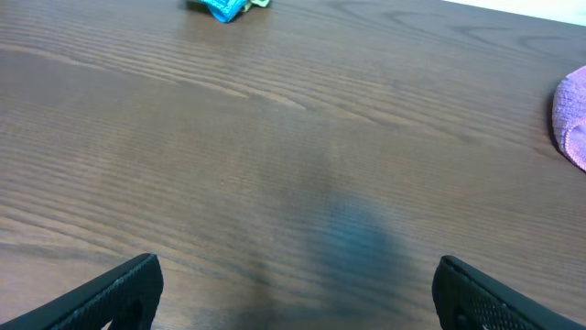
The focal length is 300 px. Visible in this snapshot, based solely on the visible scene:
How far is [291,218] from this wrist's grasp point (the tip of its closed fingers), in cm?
13.3

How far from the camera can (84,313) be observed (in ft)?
0.207

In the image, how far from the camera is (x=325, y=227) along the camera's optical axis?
0.226 metres

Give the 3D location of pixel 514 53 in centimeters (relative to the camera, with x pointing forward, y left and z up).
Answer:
(42.3, -31.4, 16.2)

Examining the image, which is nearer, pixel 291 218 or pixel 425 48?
pixel 291 218

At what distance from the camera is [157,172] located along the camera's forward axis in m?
0.240

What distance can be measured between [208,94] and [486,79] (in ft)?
1.117

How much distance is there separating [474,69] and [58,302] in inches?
18.04

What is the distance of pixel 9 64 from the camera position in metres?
0.301

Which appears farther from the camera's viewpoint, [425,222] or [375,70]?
[375,70]

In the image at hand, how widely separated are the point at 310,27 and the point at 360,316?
35.7 cm

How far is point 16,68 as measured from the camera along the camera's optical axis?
0.299 m

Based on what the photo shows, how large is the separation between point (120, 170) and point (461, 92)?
1.206 feet

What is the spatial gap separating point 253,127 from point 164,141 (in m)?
0.079

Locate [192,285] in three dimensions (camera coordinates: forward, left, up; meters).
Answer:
(0.192, 0.067, -0.077)

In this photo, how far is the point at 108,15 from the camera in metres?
0.374

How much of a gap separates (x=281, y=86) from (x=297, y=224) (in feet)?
0.532

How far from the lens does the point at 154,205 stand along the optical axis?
0.222 m

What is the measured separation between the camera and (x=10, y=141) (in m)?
0.244

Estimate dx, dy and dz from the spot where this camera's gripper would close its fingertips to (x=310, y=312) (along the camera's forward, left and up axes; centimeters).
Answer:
(9.4, -1.1, -5.9)

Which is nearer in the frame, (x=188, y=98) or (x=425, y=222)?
(x=425, y=222)

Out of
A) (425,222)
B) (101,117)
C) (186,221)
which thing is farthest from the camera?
(101,117)

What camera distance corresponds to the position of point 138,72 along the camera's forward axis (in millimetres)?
313

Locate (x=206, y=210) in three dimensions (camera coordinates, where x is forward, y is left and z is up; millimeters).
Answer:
(225, 67, -33)

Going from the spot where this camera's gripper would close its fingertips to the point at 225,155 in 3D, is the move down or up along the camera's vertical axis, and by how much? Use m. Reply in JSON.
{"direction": "up", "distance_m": 0.043}

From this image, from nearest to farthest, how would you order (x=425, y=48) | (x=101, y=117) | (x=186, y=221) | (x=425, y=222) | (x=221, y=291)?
(x=221, y=291), (x=186, y=221), (x=425, y=222), (x=101, y=117), (x=425, y=48)

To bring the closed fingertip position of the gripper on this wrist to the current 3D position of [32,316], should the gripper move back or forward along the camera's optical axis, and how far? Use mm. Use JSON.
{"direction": "back", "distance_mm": 38}
